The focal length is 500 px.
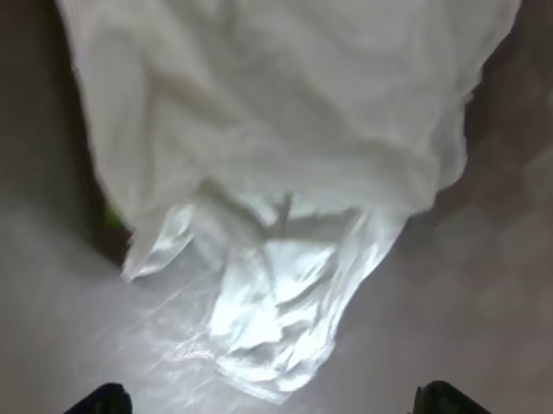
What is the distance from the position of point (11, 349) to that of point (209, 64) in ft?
0.28

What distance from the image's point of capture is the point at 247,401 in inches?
5.17

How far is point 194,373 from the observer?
0.13 metres

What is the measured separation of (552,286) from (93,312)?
0.393 ft

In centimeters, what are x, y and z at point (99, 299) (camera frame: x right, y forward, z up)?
(-4.2, 11.5, -2.2)

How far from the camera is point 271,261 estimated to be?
0.09 m

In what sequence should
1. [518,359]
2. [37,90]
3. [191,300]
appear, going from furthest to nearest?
[518,359] > [191,300] > [37,90]

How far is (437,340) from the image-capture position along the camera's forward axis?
134 mm

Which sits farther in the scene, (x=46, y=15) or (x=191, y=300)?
(x=191, y=300)

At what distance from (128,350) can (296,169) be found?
68mm

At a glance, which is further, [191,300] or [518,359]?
[518,359]

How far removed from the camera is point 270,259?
91 mm

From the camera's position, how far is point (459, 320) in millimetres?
133

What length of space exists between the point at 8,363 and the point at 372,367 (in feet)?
0.31

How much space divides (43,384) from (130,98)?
84 millimetres

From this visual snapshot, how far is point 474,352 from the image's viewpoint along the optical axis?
138mm

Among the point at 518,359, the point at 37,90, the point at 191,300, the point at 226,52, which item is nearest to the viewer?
the point at 226,52

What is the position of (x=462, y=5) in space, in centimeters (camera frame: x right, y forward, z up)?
(3.0, 8.0, 3.2)

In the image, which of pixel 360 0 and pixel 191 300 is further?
pixel 191 300

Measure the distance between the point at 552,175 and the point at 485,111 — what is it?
0.03 meters

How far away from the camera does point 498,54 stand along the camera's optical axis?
0.11 m

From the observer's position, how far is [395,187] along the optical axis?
0.09 m

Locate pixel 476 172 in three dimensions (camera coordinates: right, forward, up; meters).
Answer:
(0.047, 0.118, 0.008)
